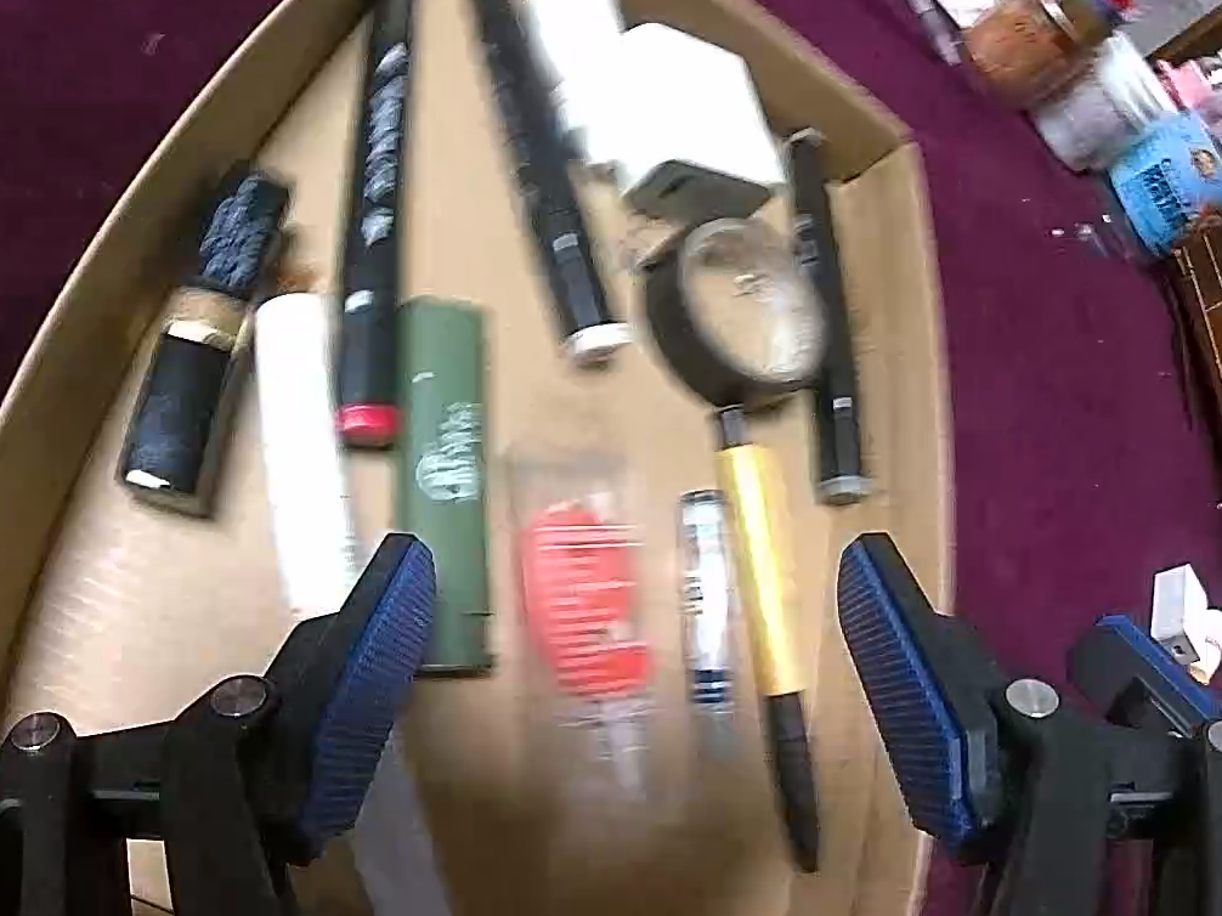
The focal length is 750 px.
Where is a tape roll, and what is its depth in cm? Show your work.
Position in the image: (731, 301)
Opposite edges: (687, 228), (780, 400)
Size in pixels = √((780 − 687)² + (400 − 228)²) = 196 px
True size ≈ 5.2 cm
Depth = focal length × true size ÷ size in pixels = 750 × 5.2 ÷ 196 = 19.9 cm
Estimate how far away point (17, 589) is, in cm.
9.1
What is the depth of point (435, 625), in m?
0.129
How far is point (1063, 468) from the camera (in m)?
0.316
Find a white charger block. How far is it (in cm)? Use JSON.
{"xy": [690, 142], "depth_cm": 20.0}
